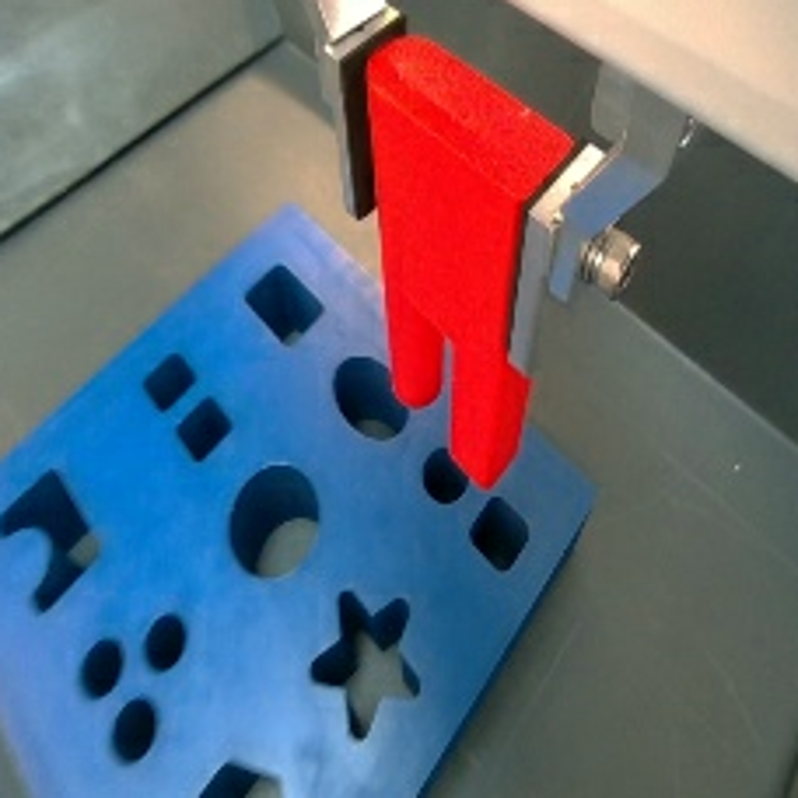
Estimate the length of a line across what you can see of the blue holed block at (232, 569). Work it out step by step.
True span ≈ 23.0 cm
Edge pixels: (60, 409), (440, 761)
Span in the image = √((440 - 60)² + (761 - 409)²) = 518 px
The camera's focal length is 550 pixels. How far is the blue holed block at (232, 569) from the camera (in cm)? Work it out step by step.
Distance = focal length · true span / span in the image = 550 · 23.0 / 518 = 24.4 cm
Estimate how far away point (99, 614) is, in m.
0.237
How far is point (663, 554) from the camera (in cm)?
29.5
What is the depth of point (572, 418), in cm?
33.3
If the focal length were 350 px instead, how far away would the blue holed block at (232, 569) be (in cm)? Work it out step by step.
Distance = focal length · true span / span in the image = 350 · 23.0 / 518 = 15.5 cm
